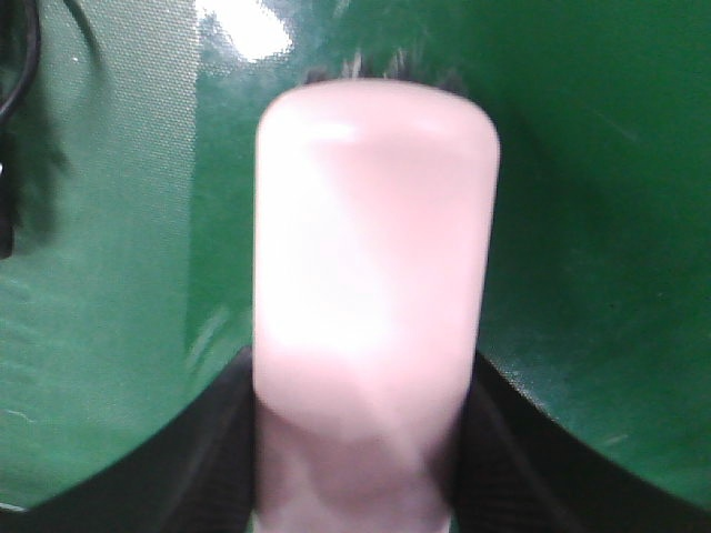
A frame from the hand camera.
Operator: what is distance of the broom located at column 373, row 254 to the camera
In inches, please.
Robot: 4 in
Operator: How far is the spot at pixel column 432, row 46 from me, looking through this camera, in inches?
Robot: 7 in
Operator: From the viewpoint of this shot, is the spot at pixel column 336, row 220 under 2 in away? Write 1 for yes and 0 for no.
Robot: 0
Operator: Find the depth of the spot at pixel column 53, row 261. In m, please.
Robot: 0.21 m
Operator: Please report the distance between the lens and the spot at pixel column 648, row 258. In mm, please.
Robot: 183 mm
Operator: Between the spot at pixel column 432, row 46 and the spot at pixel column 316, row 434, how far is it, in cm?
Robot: 12 cm
